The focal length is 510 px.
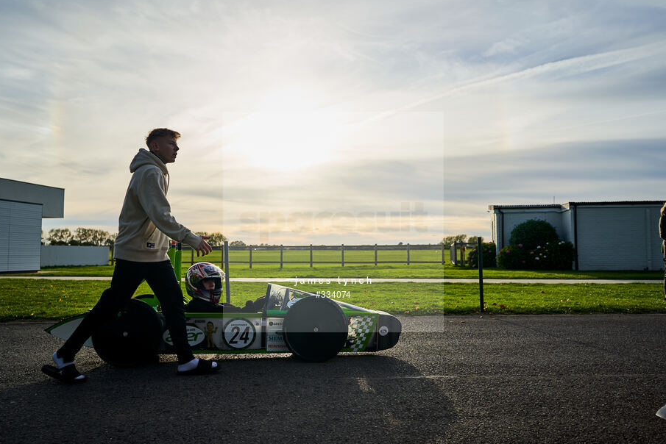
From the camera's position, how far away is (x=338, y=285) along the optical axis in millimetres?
14453

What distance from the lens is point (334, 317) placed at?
16.6ft

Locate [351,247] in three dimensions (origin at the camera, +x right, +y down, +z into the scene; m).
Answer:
(1.04, 1.44, 28.62)

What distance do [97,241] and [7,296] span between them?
30.4 m

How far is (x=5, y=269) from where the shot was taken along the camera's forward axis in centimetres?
2501

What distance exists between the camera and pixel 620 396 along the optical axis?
3.79m

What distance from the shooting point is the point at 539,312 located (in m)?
8.92

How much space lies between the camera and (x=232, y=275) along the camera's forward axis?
1860 centimetres

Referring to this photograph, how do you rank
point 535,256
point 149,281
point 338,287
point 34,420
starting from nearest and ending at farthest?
point 34,420 → point 149,281 → point 338,287 → point 535,256

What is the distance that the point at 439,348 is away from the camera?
5.81 meters

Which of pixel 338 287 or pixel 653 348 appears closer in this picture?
pixel 653 348

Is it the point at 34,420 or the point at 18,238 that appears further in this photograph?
the point at 18,238

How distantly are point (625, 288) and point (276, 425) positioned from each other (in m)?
12.9

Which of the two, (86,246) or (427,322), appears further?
(86,246)

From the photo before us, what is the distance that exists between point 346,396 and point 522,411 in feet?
4.15

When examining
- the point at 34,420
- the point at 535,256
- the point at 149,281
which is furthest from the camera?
the point at 535,256

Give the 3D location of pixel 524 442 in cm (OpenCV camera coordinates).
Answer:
(110, 127, 292)

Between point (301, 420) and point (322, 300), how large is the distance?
6.07 ft

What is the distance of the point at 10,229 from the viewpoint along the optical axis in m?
25.6

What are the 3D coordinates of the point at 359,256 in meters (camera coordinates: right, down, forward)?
(2.19, 2.84, 41.87)

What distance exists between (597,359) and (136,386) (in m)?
4.41

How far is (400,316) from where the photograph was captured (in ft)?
28.4

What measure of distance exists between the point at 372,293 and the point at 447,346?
6.58 meters
